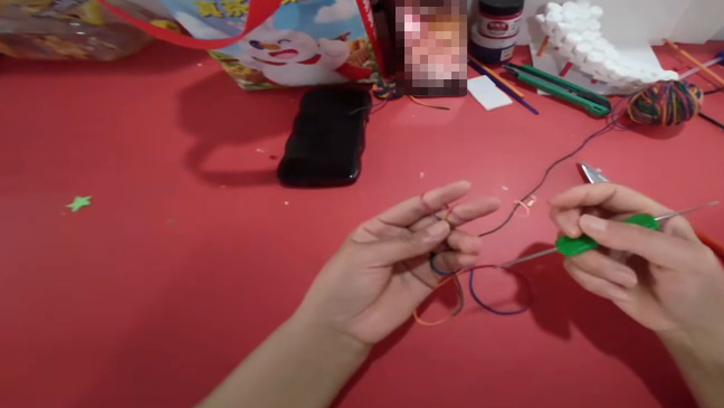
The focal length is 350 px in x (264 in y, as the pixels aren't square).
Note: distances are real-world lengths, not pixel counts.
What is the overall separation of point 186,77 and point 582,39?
19.60 inches

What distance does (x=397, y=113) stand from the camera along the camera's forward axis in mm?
416

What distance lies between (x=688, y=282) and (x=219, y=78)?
22.09 inches

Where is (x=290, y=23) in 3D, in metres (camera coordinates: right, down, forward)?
(-0.065, -0.215, 0.319)

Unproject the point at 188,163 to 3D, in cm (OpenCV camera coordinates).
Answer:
(-17.0, -6.0, 43.0)

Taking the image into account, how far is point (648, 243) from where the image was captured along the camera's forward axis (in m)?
0.165

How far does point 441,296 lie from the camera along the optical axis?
12.27 inches

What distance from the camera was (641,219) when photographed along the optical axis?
0.600 feet

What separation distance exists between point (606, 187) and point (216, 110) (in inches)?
17.61

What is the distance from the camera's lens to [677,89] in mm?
271

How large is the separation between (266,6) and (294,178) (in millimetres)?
211

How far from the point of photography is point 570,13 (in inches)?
12.42

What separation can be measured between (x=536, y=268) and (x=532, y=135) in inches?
7.54

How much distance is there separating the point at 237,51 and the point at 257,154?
13.8cm

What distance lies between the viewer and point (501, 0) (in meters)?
0.332

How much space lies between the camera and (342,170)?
383 millimetres

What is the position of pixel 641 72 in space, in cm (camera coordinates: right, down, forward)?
(32.9, -20.4, 32.1)

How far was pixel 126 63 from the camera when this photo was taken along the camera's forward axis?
0.530 m
